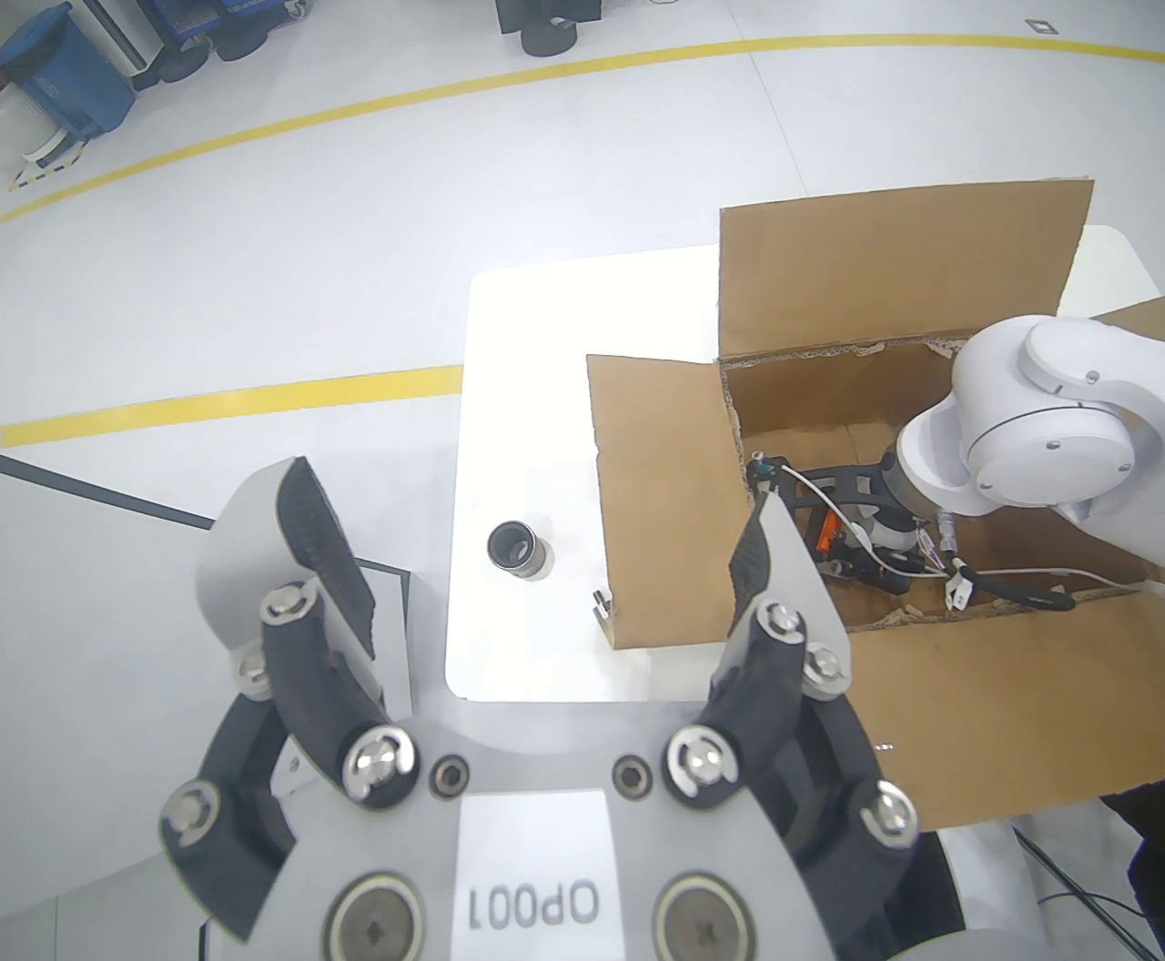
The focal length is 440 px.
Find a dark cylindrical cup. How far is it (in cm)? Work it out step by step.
Pixel: (514, 547)
Endpoints: (501, 568), (534, 533)
Apparent span = √((534 − 501)² + (568 − 533)²) = 48 px
Physical span ≈ 4.8 cm
Depth = focal length × physical span ÷ apparent span = 440 × 4.8 ÷ 48 = 44.0 cm
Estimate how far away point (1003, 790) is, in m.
0.221
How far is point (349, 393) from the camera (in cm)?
134.5
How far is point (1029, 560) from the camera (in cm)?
40.4
